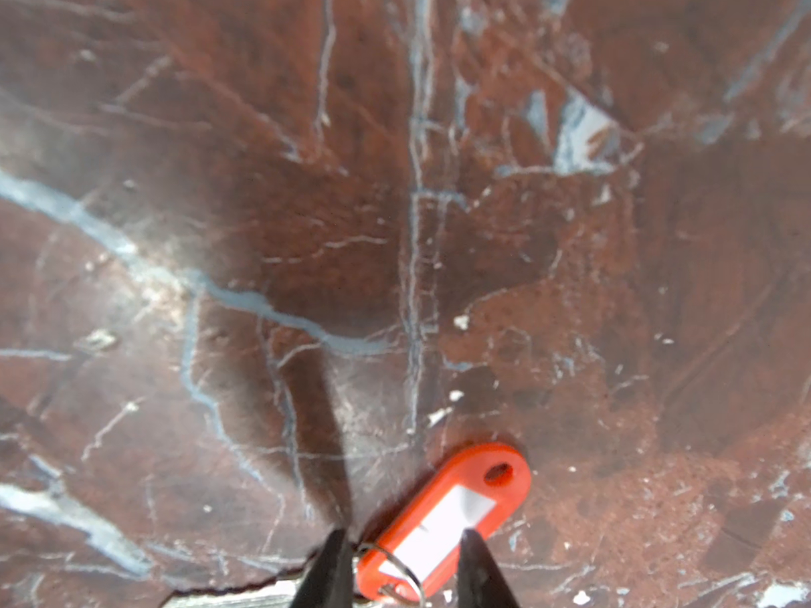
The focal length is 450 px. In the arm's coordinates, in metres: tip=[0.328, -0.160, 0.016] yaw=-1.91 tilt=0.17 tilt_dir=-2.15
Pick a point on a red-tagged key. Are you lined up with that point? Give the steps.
Red-tagged key: pixel (474, 493)
Going straight down, the gripper lands at: (395, 530)
Offset right in the picture ~ 0.017 m
Offset up in the picture ~ 0.008 m
Picture right, in the arm's axes = (cos(yaw), sin(yaw)) = (cos(-1.91), sin(-1.91)) = (-0.333, -0.943)
Picture up, in the arm's axes = (-sin(yaw), cos(yaw)) = (0.943, -0.333)
Move = offset right * picture right + offset up * picture up = 0.017 * (-0.333, -0.943) + 0.008 * (0.943, -0.333) = (0.002, -0.019) m
Target = tip + move = (0.328, -0.160) + (0.002, -0.019) = (0.330, -0.179) m
Length of the move = sqrt(0.002**2 + (-0.019)**2) = 0.019 m
Lined up (within 0.02 m)? 0.019 < 0.02, so yes
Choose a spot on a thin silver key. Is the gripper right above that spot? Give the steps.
Thin silver key: pixel (202, 605)
Going straight down, the gripper lands at: (395, 530)
Offset right in the picture ~ -0.045 m
Offset up in the picture ~ -0.019 m
Picture right, in the arm's axes = (cos(yaw), sin(yaw)) = (cos(-1.91), sin(-1.91)) = (-0.333, -0.943)
Picture up, in the arm's axes = (-sin(yaw), cos(yaw)) = (0.943, -0.333)
Move = offset right * picture right + offset up * picture up = -0.045 * (-0.333, -0.943) + (-0.019) * (0.943, -0.333) = (-0.003, 0.049) m
Target = tip + move = (0.328, -0.160) + (-0.003, 0.049) = (0.325, -0.111) m
Length of the move = sqrt((-0.003)**2 + 0.049**2) = 0.049 m
Lined up (within 0.02 m)? 0.049 >= 0.02, so no
